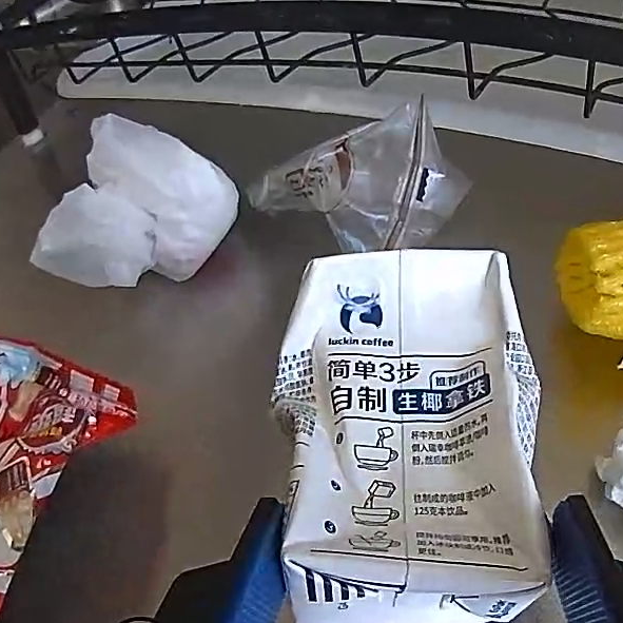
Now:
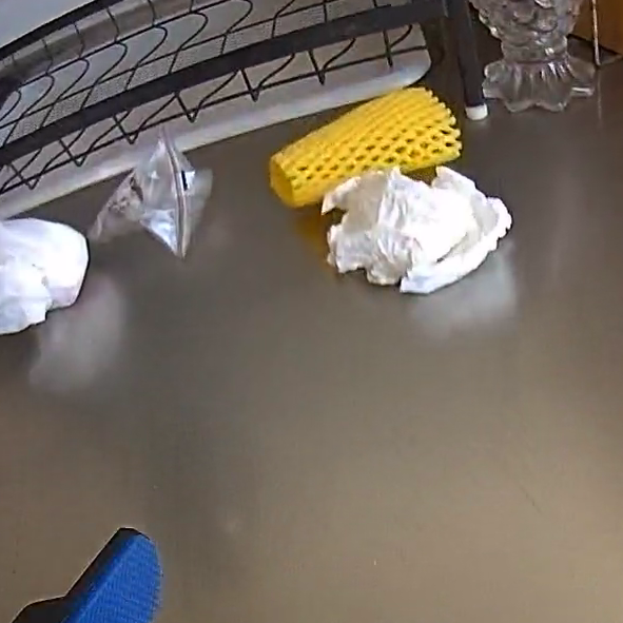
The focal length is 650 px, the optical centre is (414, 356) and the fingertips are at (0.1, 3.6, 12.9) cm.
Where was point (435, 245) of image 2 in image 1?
out of view
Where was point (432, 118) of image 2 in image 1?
out of view
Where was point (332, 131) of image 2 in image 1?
out of view
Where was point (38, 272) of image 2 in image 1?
[146, 220]
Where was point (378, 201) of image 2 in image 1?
out of view
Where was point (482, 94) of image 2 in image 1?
out of view
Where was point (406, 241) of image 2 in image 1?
out of view
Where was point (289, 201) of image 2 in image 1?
[577, 315]
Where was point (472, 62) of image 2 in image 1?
out of view
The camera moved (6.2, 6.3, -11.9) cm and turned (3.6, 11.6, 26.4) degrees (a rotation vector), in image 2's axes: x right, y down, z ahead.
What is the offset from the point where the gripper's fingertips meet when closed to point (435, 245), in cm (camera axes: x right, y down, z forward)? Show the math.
In image 1: out of view, so can't triangulate
Estimated depth ≈ 25.4 cm
Right of the camera = (x − centre x) × depth / focal length = (435 − 414) × 25.4 / 650 = 0.8 cm
Down from the camera = (y − centre y) × depth / focal length = (245 − 356) × 25.4 / 650 = -4.3 cm
From the fingertips = (right, down, depth) − fingertips = (0.8, -4.3, 25.4) − (0.1, 3.6, 12.9) = (0.7, -7.9, 12.5) cm
Would closing now pinch that exact spot? no
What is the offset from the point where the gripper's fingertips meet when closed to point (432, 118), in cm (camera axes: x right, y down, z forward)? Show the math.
In image 1: out of view, so can't triangulate
Estimated depth ≈ 30.2 cm
Right of the camera ≈ 0.9 cm
Down from the camera ≈ -11.6 cm
From the fingertips = (right, down, depth) − fingertips = (0.9, -11.6, 30.2) − (0.1, 3.6, 12.9) = (0.8, -15.2, 17.3) cm
Would closing now pinch that exact spot? no
